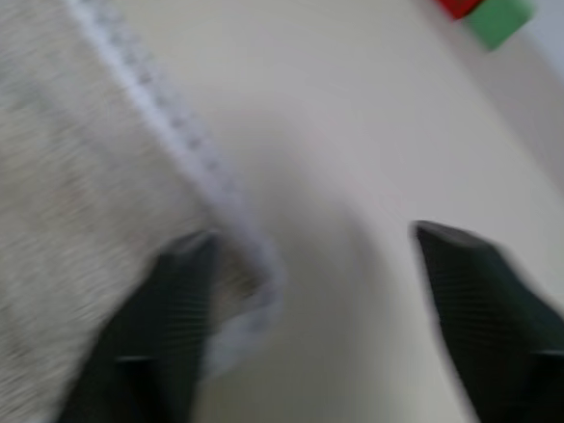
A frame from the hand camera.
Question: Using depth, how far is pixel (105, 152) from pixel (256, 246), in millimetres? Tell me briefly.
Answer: Estimated: 53 millimeters.

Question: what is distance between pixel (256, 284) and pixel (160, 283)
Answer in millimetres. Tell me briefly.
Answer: Straight line: 46 millimeters.

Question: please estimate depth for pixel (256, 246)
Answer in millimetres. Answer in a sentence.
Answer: It's roughly 120 millimeters from the lens.

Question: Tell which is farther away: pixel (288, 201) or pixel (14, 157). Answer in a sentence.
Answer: Pixel (288, 201) is the farther one.

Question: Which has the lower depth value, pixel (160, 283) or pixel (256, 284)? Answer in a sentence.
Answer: Pixel (160, 283) is closest.

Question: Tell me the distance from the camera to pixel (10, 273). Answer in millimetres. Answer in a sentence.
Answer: Its depth is about 86 millimeters.

